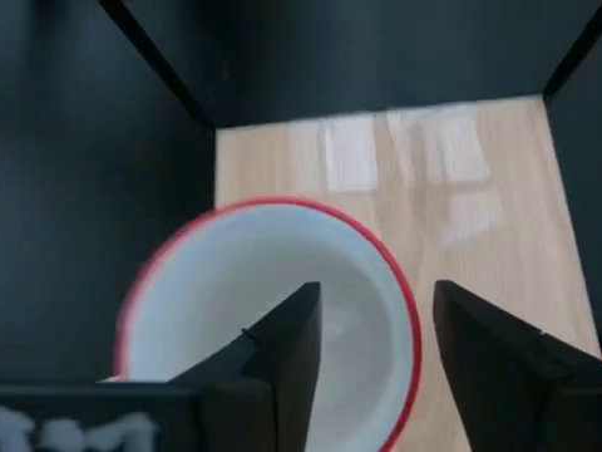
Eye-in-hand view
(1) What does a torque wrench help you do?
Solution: It helps you tighten a bolt or nut to a set torque.
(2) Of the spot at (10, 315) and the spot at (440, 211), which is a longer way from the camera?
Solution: The spot at (10, 315)
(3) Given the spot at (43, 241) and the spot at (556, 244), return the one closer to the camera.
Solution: The spot at (556, 244)
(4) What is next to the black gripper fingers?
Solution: A round white dish with a red rim is next to the gripper fingers.
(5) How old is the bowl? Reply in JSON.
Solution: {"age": null, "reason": "can't tell from the photo"}
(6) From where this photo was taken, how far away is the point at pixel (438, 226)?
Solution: 220 millimeters
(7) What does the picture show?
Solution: A close view from a gripper with black fingers over a white, red-rimmed dish, with a light wooden surface and dark panels around it.
